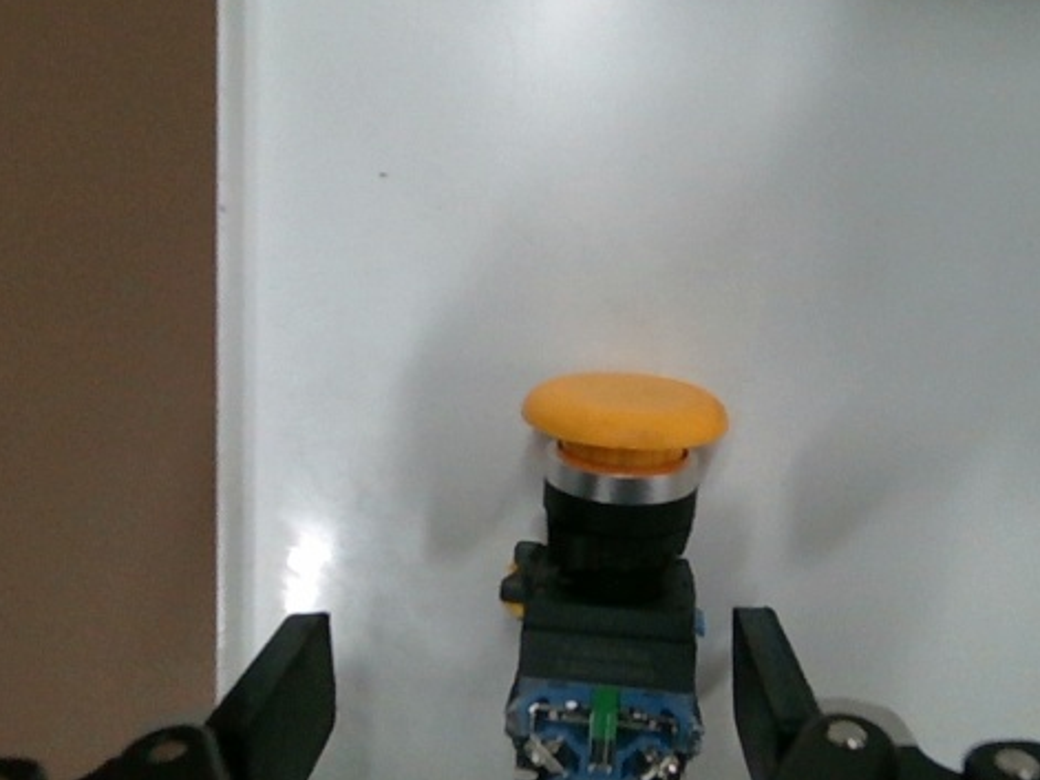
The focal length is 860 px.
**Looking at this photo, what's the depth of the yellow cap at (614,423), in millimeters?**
168 millimeters

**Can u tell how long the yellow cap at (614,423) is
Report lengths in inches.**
1.6 inches

